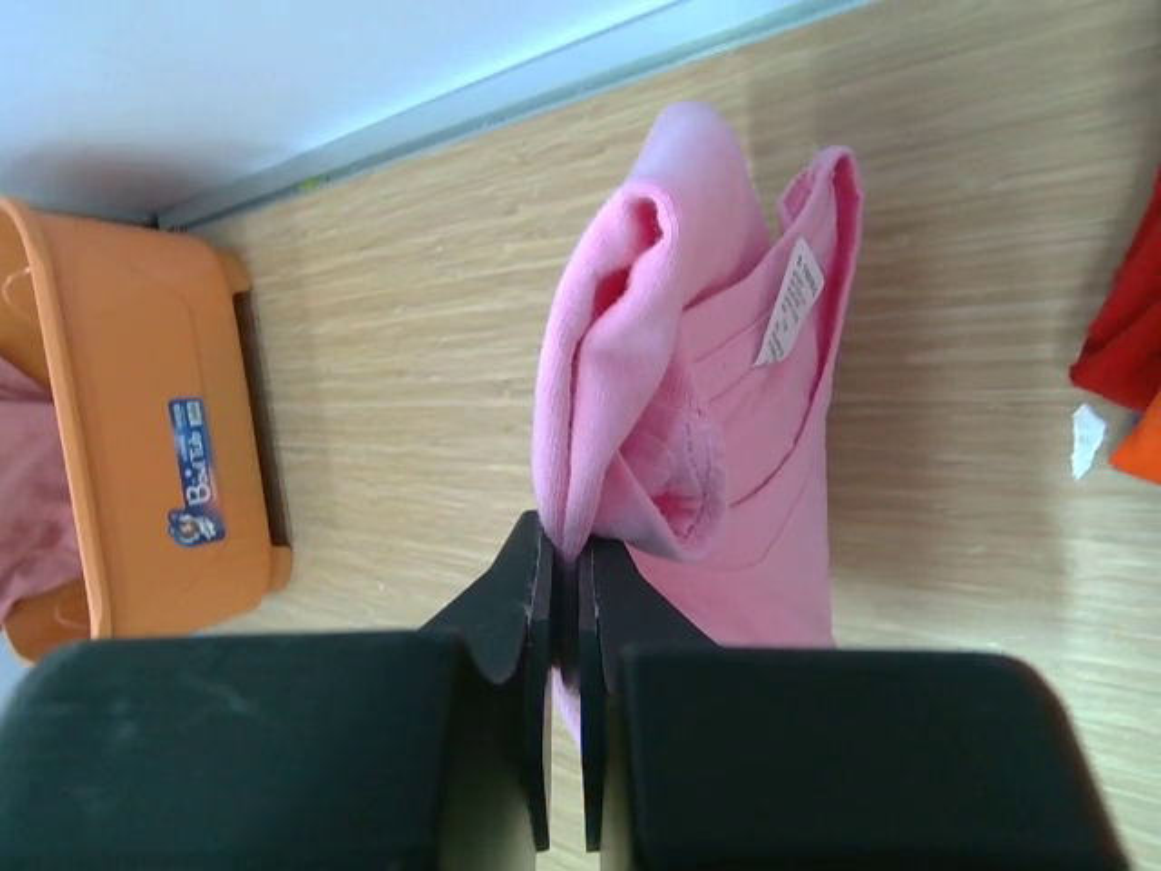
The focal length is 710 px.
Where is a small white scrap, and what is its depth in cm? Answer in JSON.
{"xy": [1091, 427], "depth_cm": 27.4}
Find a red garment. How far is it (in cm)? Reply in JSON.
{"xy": [1118, 363], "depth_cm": 23.7}
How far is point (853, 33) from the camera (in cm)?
31.0
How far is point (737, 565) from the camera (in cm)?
20.1
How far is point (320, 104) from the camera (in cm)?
48.1
